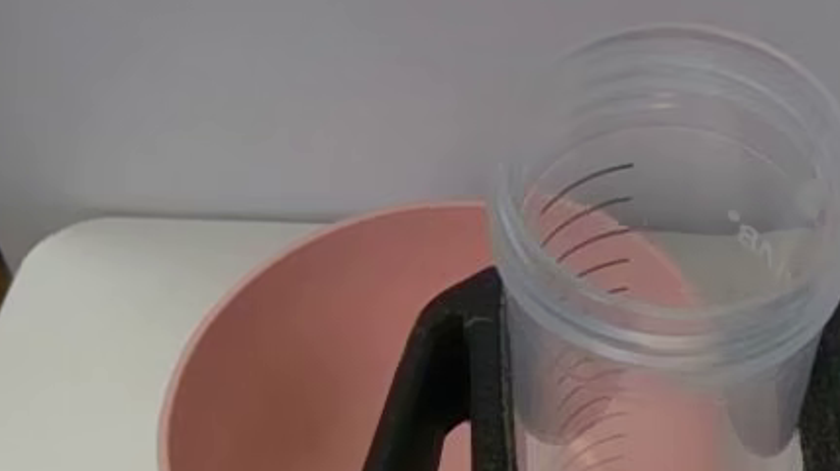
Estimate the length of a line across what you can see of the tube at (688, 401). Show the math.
Real span ≈ 2.8 cm
Edges: (510, 354), (796, 431)
Apparent span = sqrt((796 - 510)^2 + (431 - 354)^2) = 296 px
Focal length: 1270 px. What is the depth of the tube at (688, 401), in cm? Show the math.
Distance = focal length * real span / apparent span = 1270 * 2.8 / 296 = 12.0 cm
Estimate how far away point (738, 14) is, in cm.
39.2
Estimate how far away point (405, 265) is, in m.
0.37
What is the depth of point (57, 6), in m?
0.40
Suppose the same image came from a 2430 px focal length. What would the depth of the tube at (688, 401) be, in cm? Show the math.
Distance = focal length * real span / apparent span = 2430 * 2.8 / 296 = 23.0 cm
